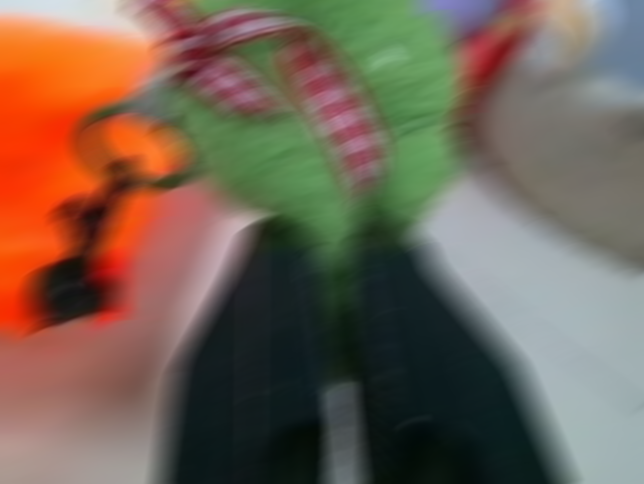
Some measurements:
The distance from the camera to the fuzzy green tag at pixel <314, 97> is ten centimetres.
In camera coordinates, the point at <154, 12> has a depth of nine centimetres.
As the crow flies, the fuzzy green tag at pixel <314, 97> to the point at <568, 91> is thirty-three centimetres.
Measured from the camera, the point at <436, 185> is eleven centimetres away.
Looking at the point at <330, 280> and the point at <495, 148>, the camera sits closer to the point at <330, 280>.
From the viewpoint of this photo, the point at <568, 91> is thirty-eight centimetres away.
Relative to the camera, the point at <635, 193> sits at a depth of thirty-seven centimetres.
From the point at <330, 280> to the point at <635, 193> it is thirty-three centimetres.
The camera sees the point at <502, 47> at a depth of forty-two centimetres.
